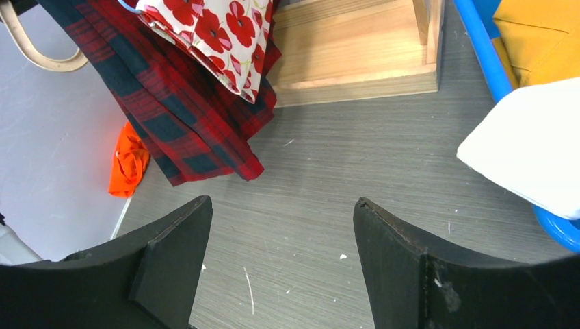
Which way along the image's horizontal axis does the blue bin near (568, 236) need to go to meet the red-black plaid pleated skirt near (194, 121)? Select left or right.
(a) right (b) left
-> b
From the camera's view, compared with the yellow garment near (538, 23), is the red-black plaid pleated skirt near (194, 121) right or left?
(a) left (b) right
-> a
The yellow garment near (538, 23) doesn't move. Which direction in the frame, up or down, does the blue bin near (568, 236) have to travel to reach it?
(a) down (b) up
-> b
